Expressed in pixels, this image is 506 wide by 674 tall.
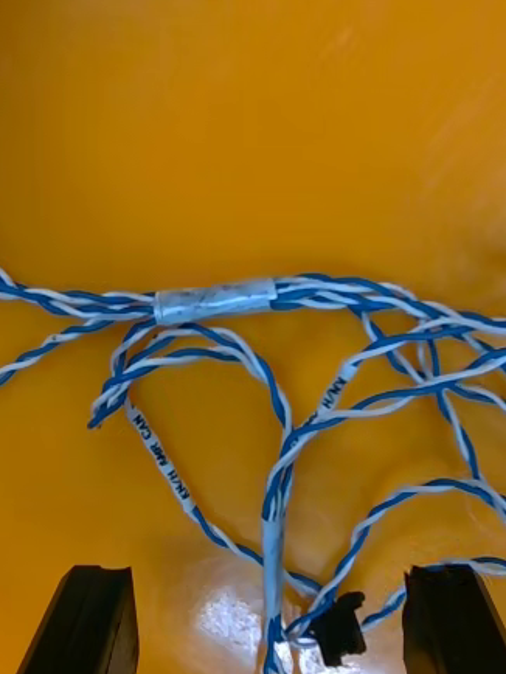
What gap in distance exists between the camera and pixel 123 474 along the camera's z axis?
4.86 inches

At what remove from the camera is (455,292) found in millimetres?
107

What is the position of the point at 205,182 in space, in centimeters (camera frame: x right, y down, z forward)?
(-0.8, -2.6, 10.2)

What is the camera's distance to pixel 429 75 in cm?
9.4

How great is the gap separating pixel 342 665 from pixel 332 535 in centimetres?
2.7

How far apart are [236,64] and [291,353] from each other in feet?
0.17

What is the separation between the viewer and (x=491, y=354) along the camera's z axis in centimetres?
10.9

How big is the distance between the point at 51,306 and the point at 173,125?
0.126 feet

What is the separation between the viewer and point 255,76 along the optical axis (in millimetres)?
96

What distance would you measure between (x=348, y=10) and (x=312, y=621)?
11.7cm

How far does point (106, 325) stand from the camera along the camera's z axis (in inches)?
4.39

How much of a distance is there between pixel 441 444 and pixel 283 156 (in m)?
0.06

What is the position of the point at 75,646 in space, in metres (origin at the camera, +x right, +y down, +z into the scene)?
(-0.024, 0.042, 0.088)

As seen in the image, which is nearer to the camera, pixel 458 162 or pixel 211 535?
pixel 458 162

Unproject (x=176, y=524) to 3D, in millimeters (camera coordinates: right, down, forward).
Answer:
(-15, 37, 127)

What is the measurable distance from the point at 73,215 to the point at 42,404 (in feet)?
0.12

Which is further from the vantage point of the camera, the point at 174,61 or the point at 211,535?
the point at 211,535

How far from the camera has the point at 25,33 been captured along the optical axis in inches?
3.73

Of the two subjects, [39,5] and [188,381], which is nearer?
[39,5]

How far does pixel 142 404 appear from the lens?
0.386 ft

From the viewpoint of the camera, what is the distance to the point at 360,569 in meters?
0.13
